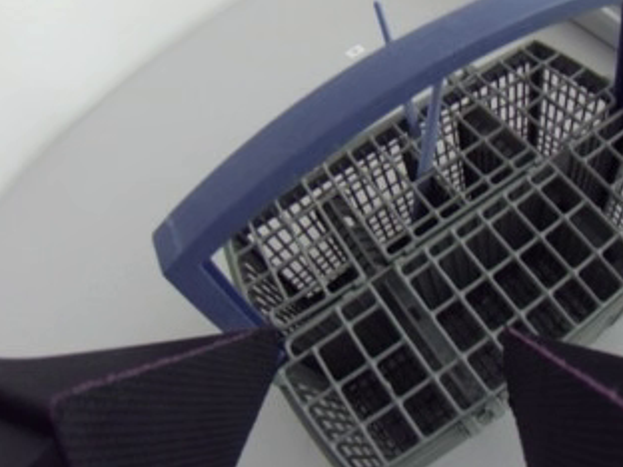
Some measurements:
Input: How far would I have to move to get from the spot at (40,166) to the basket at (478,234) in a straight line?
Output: 65.7 cm
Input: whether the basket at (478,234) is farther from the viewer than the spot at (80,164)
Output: no
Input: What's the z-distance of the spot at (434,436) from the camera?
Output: 15.3 cm
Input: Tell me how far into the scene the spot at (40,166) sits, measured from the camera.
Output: 60.5 cm
